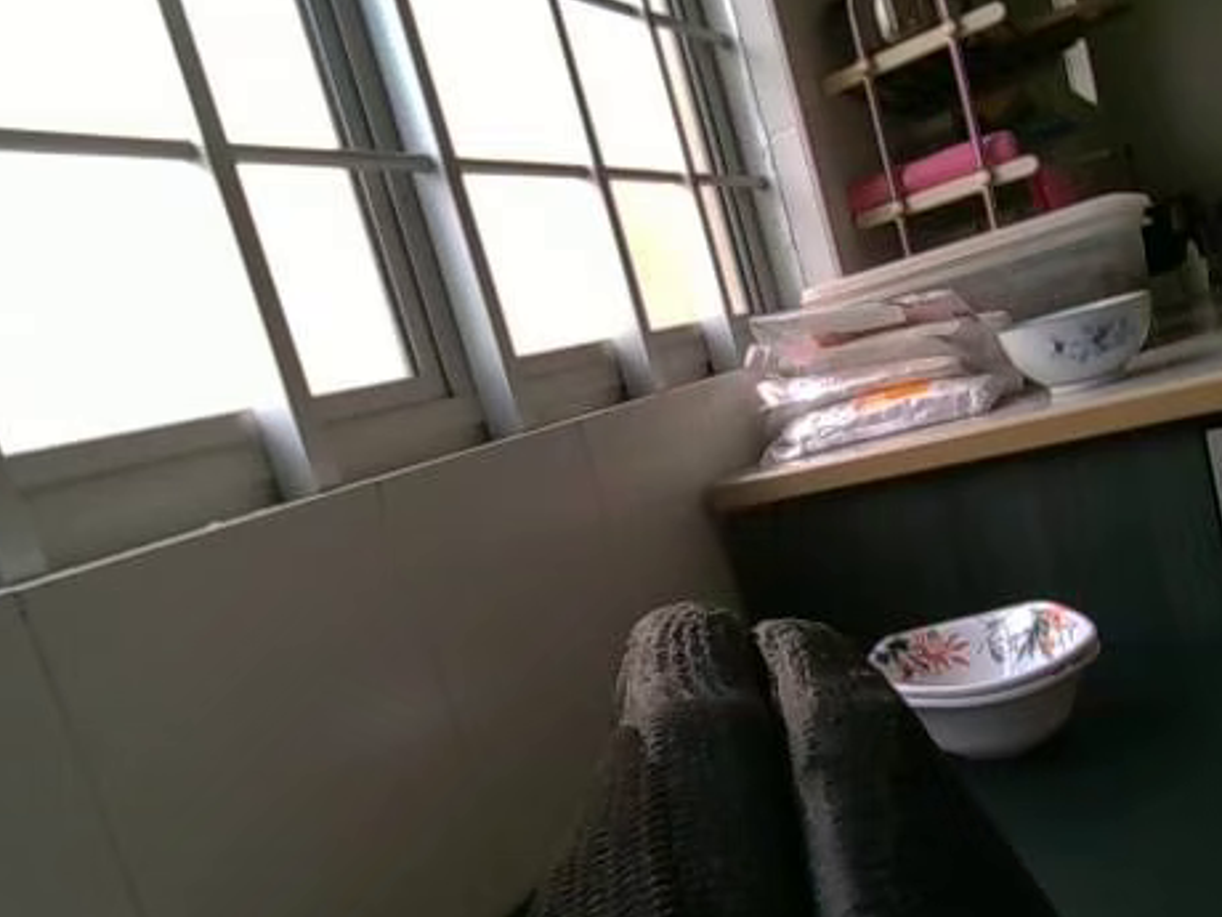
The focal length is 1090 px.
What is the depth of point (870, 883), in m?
0.063
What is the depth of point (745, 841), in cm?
6.4
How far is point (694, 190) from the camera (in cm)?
112.7
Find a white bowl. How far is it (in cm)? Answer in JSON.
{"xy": [1071, 349], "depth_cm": 80.8}
